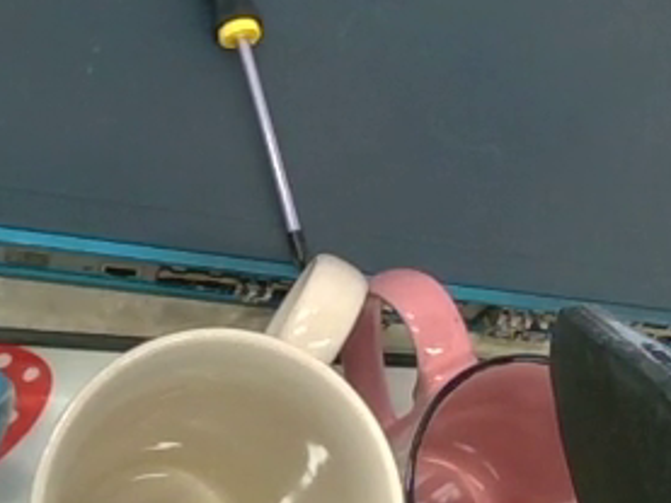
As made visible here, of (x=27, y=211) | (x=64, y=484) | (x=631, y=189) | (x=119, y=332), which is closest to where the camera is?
(x=64, y=484)

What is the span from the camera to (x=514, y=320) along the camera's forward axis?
0.424m

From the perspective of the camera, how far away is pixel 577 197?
1.448 feet

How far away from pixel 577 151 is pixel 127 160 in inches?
7.60

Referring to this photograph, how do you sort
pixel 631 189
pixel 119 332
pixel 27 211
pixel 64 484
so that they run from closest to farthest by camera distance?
1. pixel 64 484
2. pixel 27 211
3. pixel 119 332
4. pixel 631 189

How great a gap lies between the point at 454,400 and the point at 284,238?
0.110 meters

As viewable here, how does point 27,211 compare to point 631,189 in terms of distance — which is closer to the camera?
point 27,211

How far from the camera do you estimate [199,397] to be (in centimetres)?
30.2

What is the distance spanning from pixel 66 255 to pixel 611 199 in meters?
0.227

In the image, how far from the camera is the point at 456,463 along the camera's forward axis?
1.211 ft

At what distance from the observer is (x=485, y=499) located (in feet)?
1.273

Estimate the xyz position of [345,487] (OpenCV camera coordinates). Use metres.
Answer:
(0.002, 0.061, 0.281)

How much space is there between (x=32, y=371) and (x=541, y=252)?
0.670 ft

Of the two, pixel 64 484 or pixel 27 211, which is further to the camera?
pixel 27 211

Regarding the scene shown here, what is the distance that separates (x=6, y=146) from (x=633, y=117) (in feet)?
0.888

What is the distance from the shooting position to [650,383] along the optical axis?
4.56 inches

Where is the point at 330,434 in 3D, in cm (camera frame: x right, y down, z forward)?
(-0.2, 4.8, 28.2)

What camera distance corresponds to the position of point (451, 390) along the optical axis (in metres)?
0.304

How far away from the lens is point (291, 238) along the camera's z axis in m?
0.393

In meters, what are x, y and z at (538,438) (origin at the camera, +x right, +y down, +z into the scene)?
(0.063, 0.058, 0.336)

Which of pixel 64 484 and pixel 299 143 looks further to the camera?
pixel 299 143

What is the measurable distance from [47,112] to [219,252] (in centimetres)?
8.5

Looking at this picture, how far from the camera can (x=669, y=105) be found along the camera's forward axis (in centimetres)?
47.5
